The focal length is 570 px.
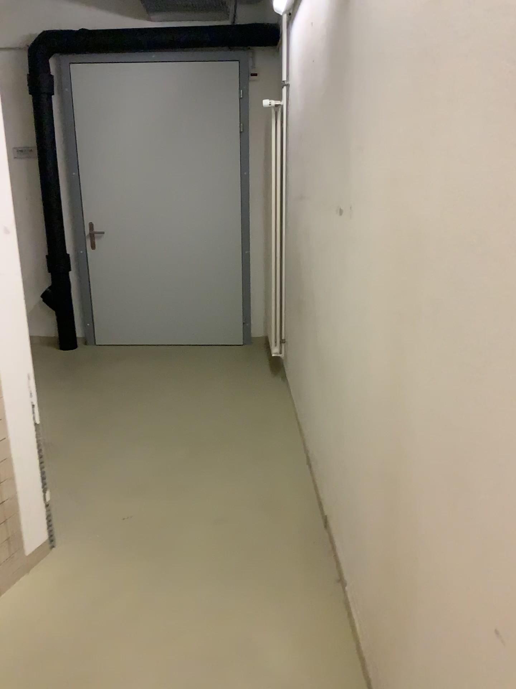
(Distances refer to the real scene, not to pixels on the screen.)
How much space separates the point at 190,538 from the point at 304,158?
1.89 meters

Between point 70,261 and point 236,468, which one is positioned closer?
point 236,468

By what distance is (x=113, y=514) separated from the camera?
8.38ft

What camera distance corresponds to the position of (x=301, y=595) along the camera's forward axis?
207 cm

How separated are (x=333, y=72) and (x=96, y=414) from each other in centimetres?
253

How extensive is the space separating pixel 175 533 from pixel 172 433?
1.01 metres

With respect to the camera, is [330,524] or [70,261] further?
[70,261]

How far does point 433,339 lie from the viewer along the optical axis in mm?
1075

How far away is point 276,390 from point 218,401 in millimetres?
449

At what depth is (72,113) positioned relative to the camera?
15.2 feet

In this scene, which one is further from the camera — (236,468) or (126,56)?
(126,56)

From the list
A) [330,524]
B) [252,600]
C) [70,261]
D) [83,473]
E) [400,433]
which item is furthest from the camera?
[70,261]

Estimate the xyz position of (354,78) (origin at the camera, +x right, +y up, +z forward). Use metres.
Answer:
(0.29, 0.77, 1.70)

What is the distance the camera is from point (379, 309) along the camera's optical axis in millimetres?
1466

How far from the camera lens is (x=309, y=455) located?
2.92m

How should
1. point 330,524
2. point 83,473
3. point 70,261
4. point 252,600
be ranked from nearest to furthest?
1. point 252,600
2. point 330,524
3. point 83,473
4. point 70,261

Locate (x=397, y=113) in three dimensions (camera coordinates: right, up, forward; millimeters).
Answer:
(315, 500, 1276)

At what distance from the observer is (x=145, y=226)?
15.9ft

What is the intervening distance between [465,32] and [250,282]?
404 centimetres

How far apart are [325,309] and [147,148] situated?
301 cm

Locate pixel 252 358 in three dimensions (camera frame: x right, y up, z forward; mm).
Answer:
(-35, -175, 4754)

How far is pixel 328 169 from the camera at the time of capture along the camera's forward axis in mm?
2201

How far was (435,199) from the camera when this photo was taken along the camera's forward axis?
41.1 inches
